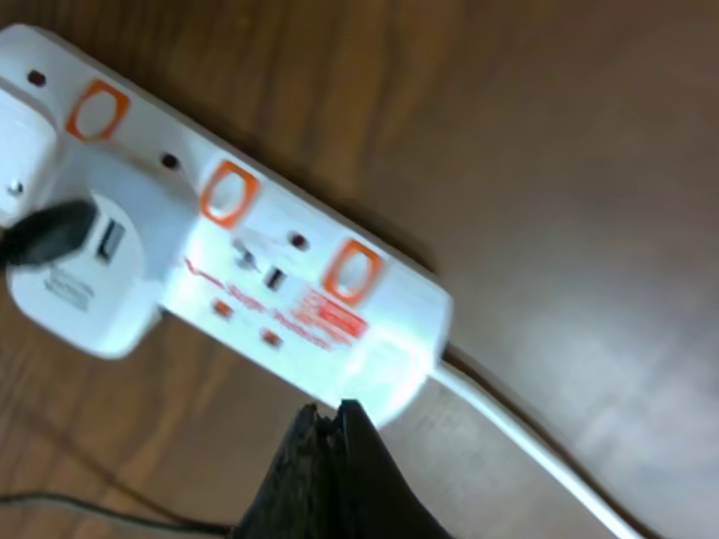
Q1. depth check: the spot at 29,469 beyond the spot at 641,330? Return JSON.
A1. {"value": true}

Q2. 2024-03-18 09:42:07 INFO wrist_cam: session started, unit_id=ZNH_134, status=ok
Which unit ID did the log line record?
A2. ZNH_134

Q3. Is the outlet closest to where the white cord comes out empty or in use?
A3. It is empty, with nothing plugged into it.

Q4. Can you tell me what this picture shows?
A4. A white power strip with orange-framed switches and a couple of plugs in it lies on a brown wooden surface, with a dark gripper at the bottom edge.

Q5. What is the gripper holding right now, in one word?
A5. Nothing

